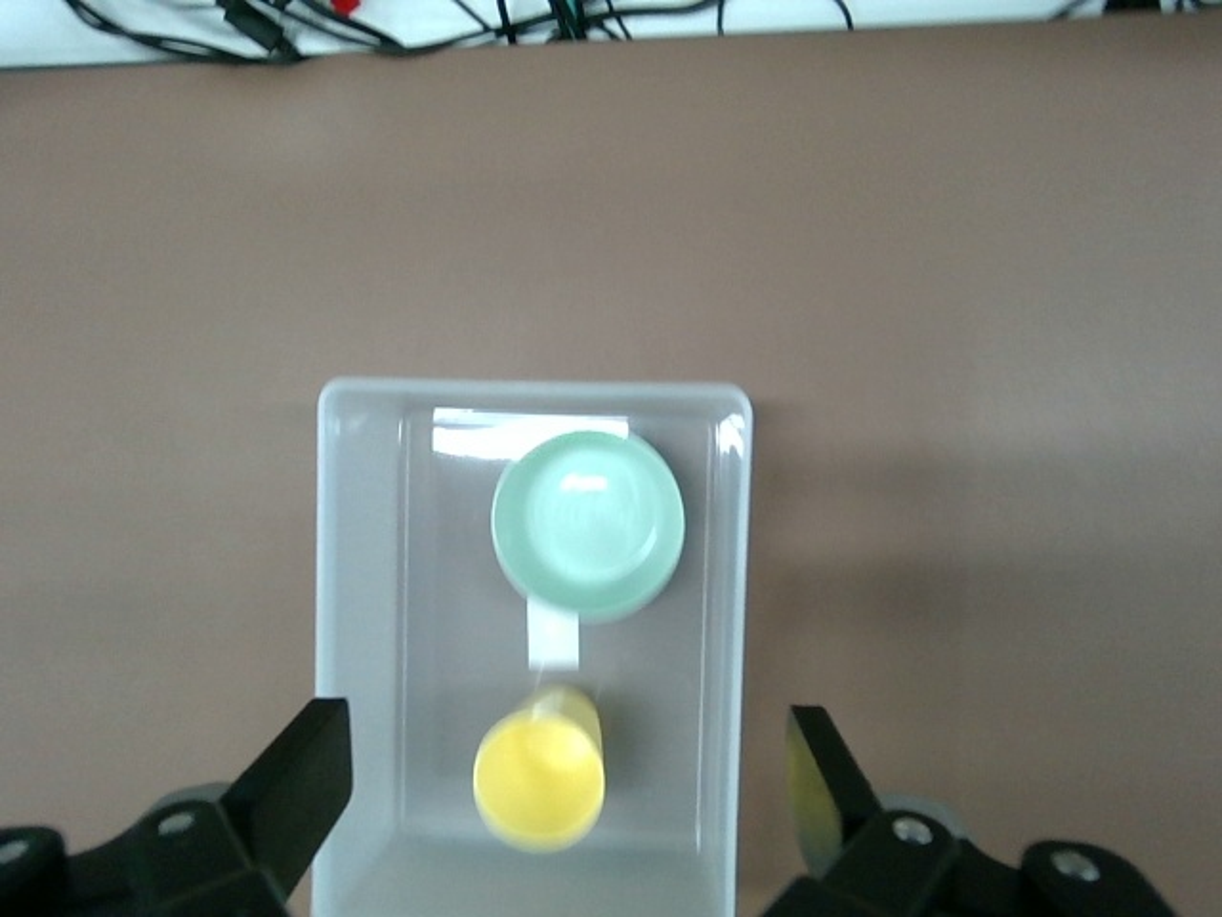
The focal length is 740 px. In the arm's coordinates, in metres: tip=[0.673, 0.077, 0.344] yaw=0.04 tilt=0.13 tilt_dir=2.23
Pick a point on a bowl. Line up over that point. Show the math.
Bowl: at (587, 526)
Where the gripper would land: (642, 568)
Error right in the image ≈ -0.037 m
Error up in the image ≈ 0.028 m
Image right, in the arm's axes = (cos(yaw), sin(yaw)) = (cos(0.04), sin(0.04)) = (0.999, 0.040)
Image up, in the arm's axes = (-sin(yaw), cos(yaw)) = (-0.040, 0.999)
Move = error right × image right + error up × image up = -0.037 × (0.999, 0.040) + 0.028 × (-0.040, 0.999) = (-0.038, 0.026) m
Goal = tip + move = (0.673, 0.077) + (-0.038, 0.026) = (0.635, 0.103) m
Distance to move = √((-0.038)² + 0.026²) = 0.046 m
Already lined up (within 0.02 m)? 0.046 ≥ 0.02, so no
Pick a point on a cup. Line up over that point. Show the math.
Cup: at (541, 784)
Where the gripper would land: (642, 568)
Error right in the image ≈ -0.059 m
Error up in the image ≈ -0.123 m
Image right, in the arm's axes = (cos(yaw), sin(yaw)) = (cos(0.04), sin(0.04)) = (0.999, 0.040)
Image up, in the arm's axes = (-sin(yaw), cos(yaw)) = (-0.040, 0.999)
Move = error right × image right + error up × image up = -0.059 × (0.999, 0.040) + (-0.123) × (-0.040, 0.999) = (-0.054, -0.125) m
Goal = tip + move = (0.673, 0.077) + (-0.054, -0.125) = (0.619, -0.048) m
Distance to move = √((-0.054)² + (-0.125)²) = 0.136 m
Already lined up (within 0.02 m)? 0.136 ≥ 0.02, so no
